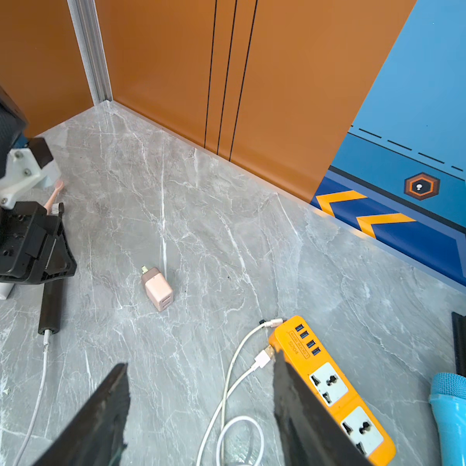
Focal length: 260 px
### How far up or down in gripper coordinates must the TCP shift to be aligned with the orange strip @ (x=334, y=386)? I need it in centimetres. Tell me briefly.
Go 20.9 cm down.

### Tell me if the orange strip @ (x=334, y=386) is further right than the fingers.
yep

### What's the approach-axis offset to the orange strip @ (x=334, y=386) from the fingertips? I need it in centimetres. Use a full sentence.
The remaining forward travel before the fingers are even with the orange strip @ (x=334, y=386) is 13.7 cm.

